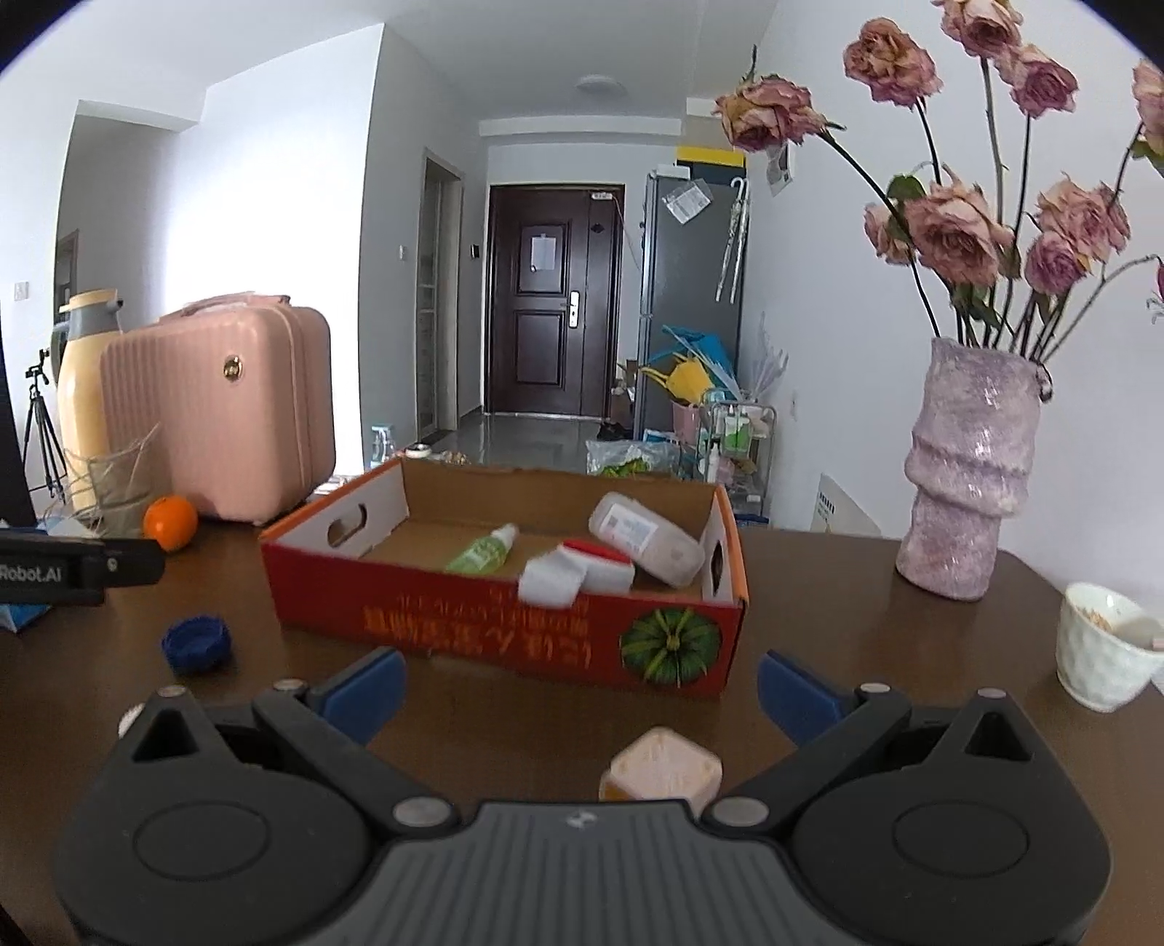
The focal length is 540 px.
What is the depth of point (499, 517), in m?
0.529
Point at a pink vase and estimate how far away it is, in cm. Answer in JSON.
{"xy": [967, 464], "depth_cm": 38.5}
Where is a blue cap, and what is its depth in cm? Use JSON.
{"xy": [196, 645], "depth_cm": 29.8}
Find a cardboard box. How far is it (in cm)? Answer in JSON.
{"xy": [353, 563], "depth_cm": 31.3}
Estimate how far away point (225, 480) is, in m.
0.479
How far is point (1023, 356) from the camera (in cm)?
33.4
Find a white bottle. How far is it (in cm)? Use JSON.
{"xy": [624, 523], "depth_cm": 43.1}
